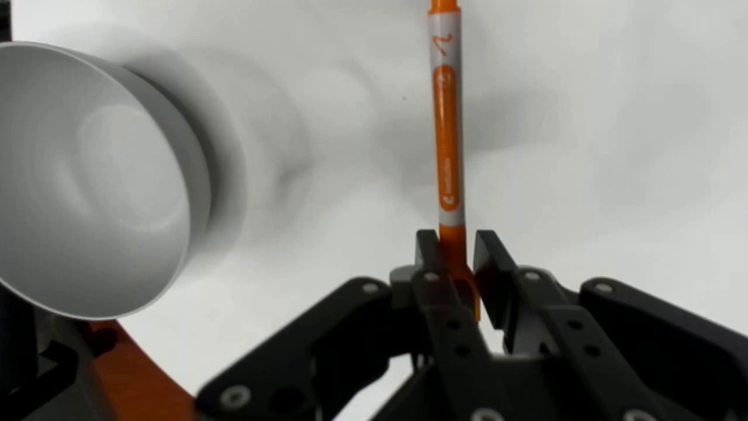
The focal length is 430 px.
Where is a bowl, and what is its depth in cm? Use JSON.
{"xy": [105, 182], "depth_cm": 31.6}
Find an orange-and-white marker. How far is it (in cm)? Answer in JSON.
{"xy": [445, 19], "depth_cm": 13.6}
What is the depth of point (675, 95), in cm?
23.9
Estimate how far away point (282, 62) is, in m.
0.269
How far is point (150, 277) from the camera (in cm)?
29.8
